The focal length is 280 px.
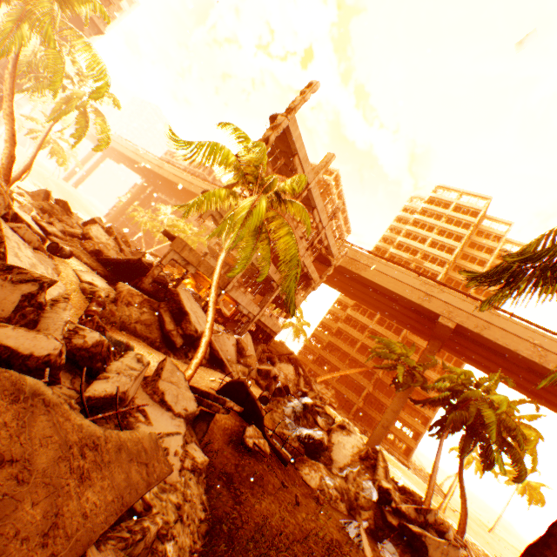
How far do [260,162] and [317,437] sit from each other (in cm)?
1141

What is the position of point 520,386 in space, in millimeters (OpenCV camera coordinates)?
(28482, 12778, 32844)

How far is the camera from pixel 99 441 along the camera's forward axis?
3.14m

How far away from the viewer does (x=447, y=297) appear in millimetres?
30484

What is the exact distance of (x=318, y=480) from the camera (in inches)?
412

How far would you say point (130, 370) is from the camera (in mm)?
4844

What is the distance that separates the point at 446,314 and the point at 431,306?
161 centimetres

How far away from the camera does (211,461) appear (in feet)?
24.7

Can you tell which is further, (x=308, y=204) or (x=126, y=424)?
(x=308, y=204)

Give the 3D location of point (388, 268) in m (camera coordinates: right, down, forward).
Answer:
(13.55, -1.23, 34.28)

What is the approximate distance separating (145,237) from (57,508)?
83.6 meters

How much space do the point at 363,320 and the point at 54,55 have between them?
4854 centimetres

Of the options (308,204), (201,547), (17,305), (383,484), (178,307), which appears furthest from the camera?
(308,204)

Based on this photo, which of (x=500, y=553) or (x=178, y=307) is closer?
(x=178, y=307)

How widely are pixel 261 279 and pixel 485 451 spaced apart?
2340cm

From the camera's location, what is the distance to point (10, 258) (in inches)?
277

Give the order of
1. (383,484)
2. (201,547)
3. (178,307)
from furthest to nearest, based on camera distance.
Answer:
1. (178,307)
2. (383,484)
3. (201,547)

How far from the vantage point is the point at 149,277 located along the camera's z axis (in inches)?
528

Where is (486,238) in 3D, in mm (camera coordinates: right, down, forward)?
(42497, -8074, 56781)

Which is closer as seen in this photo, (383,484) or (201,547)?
(201,547)

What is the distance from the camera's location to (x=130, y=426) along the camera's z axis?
5.48m

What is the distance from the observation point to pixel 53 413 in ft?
9.16

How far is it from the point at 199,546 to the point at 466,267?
6116cm
